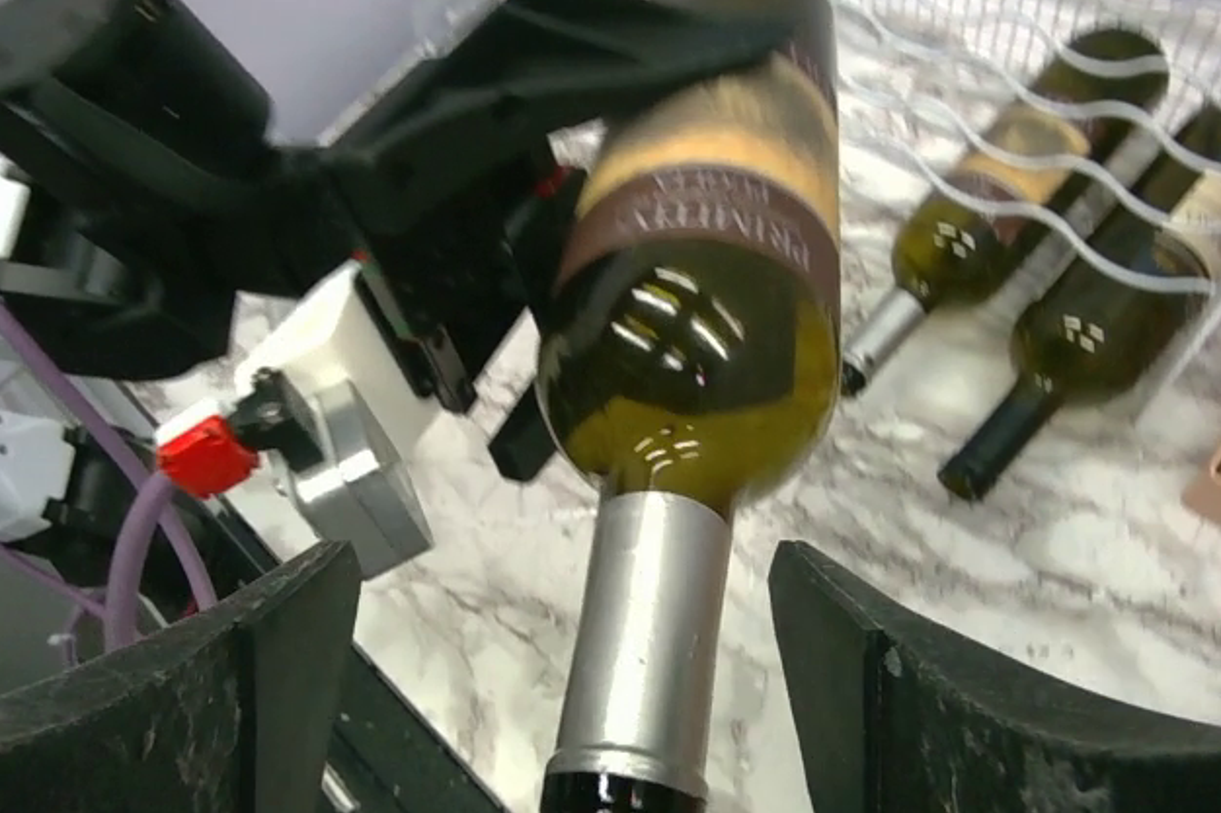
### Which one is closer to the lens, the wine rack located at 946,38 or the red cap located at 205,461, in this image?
The red cap.

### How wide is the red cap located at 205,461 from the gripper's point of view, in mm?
18 mm.

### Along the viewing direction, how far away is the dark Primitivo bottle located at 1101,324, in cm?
45.6 cm.

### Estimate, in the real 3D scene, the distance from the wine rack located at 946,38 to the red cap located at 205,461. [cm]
66.9 cm.

